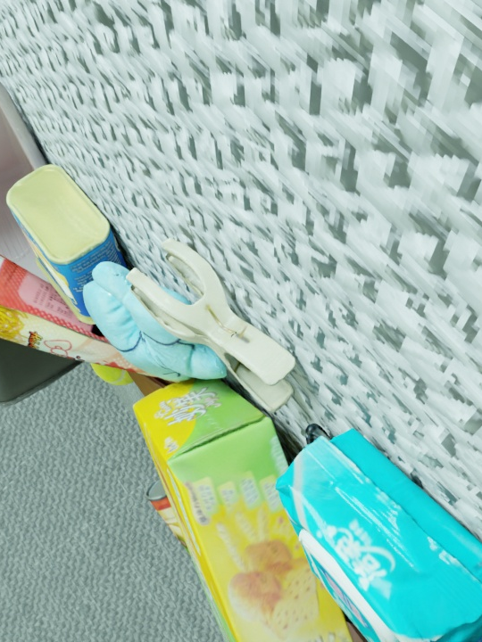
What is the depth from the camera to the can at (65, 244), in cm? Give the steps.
Edge pixels: (10, 187), (94, 322)
Physical size across the line of sight ≈ 12.4 cm
Size in the image = sqrt((94 - 10)^2 + (322 - 187)^2) = 159 px
Focal length ≈ 820 px
Distance = focal length * physical size / size in the image = 820 * 12.4 / 159 = 63.9 cm
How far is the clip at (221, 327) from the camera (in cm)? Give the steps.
Edge pixels: (162, 244), (292, 388)
Physical size across the line of sight ≈ 9.7 cm
Size in the image = sqrt((292 - 162)^2 + (388 - 244)^2) = 194 px
Distance = focal length * physical size / size in the image = 820 * 9.7 / 194 = 41.0 cm
